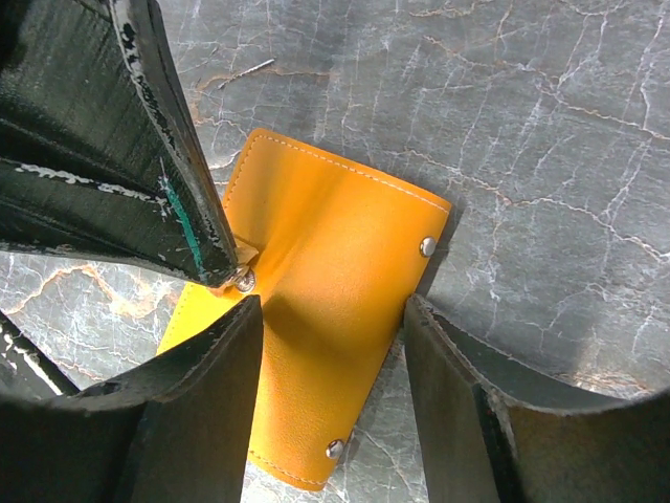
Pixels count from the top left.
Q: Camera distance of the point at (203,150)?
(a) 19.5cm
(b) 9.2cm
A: (a) 19.5cm
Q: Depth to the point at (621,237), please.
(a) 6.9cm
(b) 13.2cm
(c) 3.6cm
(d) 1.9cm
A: (b) 13.2cm
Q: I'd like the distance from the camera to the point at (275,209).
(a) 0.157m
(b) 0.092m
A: (a) 0.157m
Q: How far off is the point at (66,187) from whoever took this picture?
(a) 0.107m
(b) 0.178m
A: (a) 0.107m
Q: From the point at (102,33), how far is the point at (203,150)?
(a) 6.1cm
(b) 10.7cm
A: (b) 10.7cm
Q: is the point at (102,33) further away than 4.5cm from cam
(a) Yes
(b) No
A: (a) Yes
